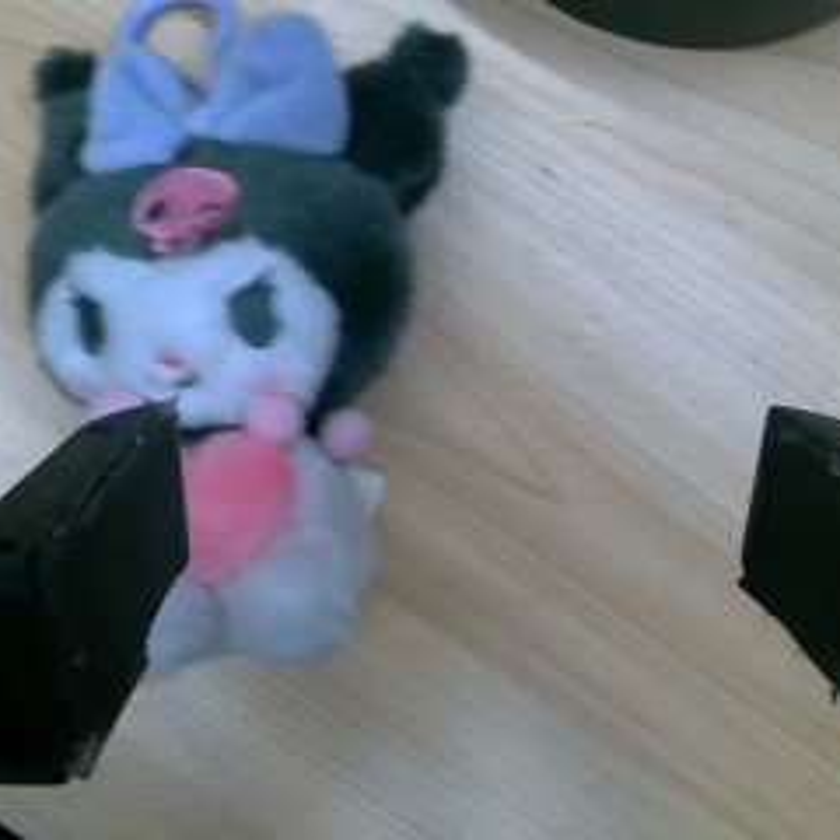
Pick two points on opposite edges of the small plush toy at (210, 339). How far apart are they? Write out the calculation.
Physical size ≈ 6.3 cm
Edges: (38, 315), (384, 365)
Size in pixels = √((384 − 38)² + (365 − 315)²) = 350 px
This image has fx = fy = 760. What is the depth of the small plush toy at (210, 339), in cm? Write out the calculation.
Distance = focal length × physical size ÷ size in pixels = 760 × 6.3 ÷ 350 = 13.7 cm
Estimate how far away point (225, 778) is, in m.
0.174
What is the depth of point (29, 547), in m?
0.063
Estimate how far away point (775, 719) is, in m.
0.186
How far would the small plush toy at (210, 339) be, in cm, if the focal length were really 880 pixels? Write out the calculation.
Distance = focal length × physical size ÷ size in pixels = 880 × 6.3 ÷ 350 = 15.8 cm
